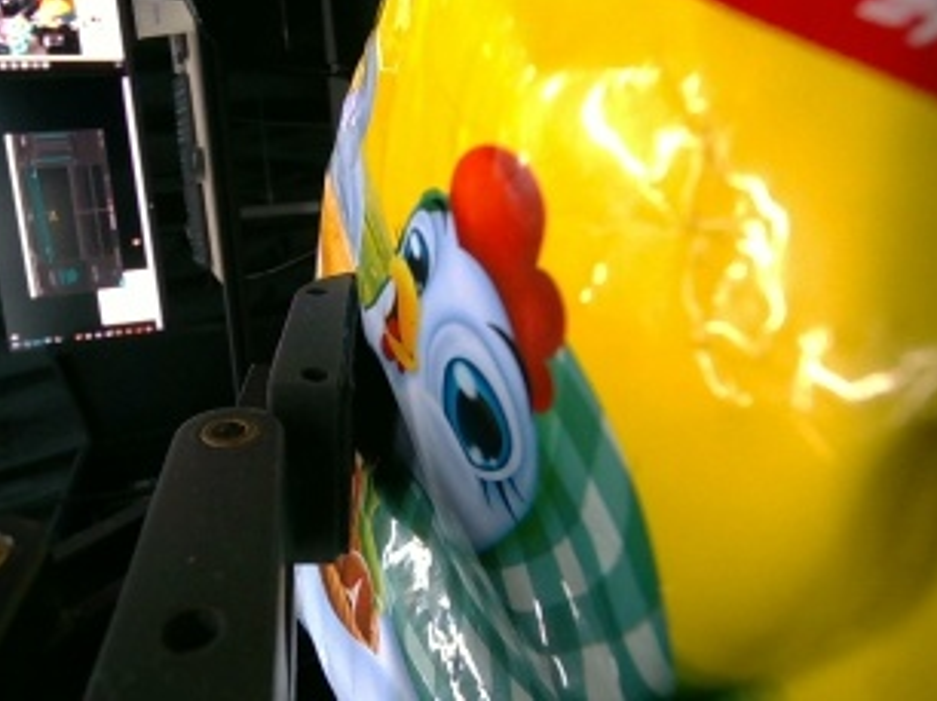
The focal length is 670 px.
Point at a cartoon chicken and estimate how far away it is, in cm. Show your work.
Pixel: (463, 319)
Endpoints: (439, 189), (505, 535)
Apparent span = √((505 − 439)² + (535 − 189)²) = 352 px
Actual span ≈ 4.0 cm
Depth = focal length × actual span ÷ apparent span = 670 × 4.0 ÷ 352 = 7.6 cm
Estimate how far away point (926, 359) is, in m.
0.042
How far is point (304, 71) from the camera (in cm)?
118.8
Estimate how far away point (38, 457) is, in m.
2.106
